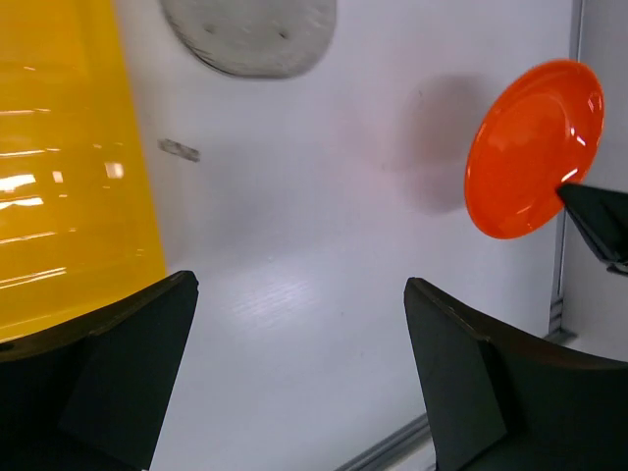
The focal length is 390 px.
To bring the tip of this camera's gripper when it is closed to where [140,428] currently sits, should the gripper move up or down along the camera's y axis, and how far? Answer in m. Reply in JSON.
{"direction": "down", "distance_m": 0.036}

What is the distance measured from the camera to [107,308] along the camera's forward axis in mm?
104

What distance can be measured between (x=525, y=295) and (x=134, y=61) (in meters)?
0.608

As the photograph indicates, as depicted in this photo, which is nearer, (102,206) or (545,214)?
(102,206)

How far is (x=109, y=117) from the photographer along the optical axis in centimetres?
26.1

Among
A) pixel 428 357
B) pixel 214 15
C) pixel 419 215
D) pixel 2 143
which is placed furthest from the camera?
pixel 419 215

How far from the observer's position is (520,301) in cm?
59.8

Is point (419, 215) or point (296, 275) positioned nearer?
point (296, 275)

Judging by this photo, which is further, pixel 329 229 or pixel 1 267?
pixel 329 229

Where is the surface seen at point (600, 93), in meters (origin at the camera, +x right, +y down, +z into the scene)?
(0.240, -0.122, 0.320)

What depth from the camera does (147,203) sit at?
0.937 ft

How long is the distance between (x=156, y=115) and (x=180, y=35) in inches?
2.34

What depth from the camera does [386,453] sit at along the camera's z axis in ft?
1.637

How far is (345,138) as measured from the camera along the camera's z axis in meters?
0.370

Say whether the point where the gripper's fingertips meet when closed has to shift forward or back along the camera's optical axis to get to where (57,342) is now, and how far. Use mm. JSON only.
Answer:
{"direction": "back", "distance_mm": 70}

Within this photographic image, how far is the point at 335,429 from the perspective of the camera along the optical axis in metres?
0.439

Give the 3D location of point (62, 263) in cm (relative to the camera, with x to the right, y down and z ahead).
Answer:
(-17.4, 1.7, 26.4)

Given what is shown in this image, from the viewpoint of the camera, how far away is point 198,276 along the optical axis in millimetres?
320

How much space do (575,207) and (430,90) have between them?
0.611 feet

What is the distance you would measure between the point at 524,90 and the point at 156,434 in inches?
13.24

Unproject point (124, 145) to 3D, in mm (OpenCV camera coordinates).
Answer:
(-134, -66, 270)

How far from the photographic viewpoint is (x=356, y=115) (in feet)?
1.217

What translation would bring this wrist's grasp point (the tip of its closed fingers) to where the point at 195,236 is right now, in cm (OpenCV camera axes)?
(-9.0, -1.8, 16.3)

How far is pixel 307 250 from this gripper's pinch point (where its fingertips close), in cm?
22.3

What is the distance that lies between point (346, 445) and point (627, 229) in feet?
1.211

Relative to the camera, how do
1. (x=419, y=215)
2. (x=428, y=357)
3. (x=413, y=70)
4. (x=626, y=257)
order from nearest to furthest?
1. (x=428, y=357)
2. (x=626, y=257)
3. (x=413, y=70)
4. (x=419, y=215)

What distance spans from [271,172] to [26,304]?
0.199m
